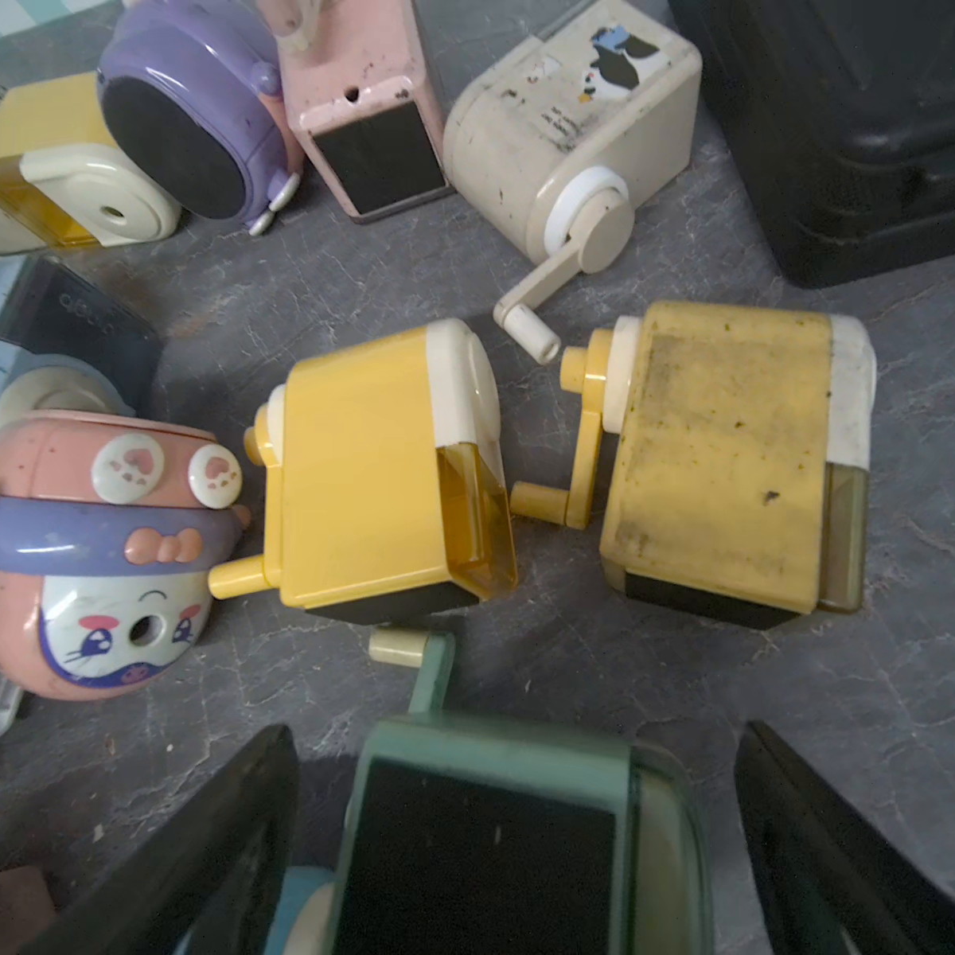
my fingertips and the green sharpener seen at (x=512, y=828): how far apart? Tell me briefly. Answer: Straight-line range from the fingertips to the green sharpener seen at (x=512, y=828): 9 mm.
